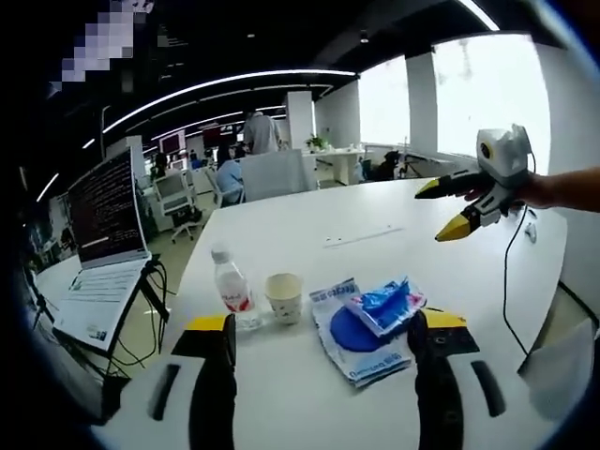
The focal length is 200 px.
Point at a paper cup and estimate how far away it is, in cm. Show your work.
Location: (282, 286)
Opposite edges: (267, 299), (301, 299)
Size in the image = 301 - 267 = 34 px
Physical size ~ 5.7 cm
Distance from the camera = focal length * physical size / size in the image = 200 * 5.7 / 34 = 33.5 cm
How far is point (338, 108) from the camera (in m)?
4.69
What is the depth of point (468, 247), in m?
0.51
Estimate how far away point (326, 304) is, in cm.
37.7
